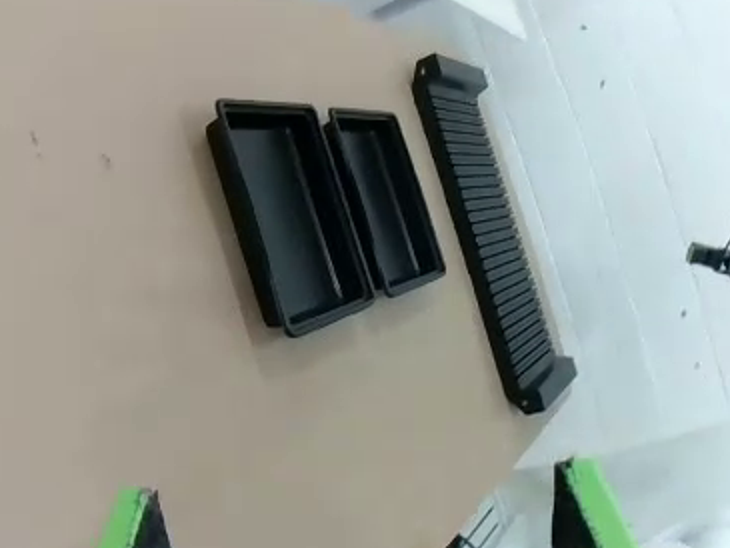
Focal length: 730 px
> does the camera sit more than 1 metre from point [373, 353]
no
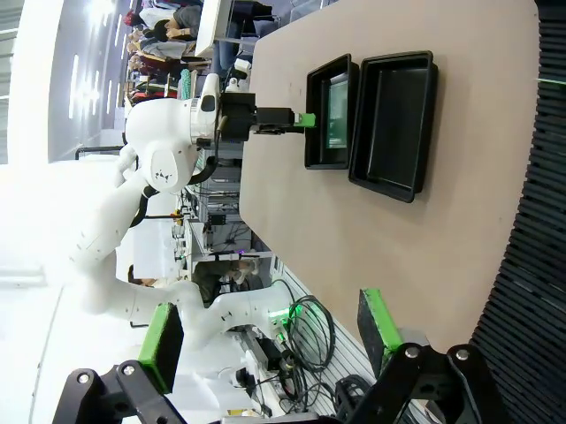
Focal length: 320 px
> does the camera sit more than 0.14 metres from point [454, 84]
yes
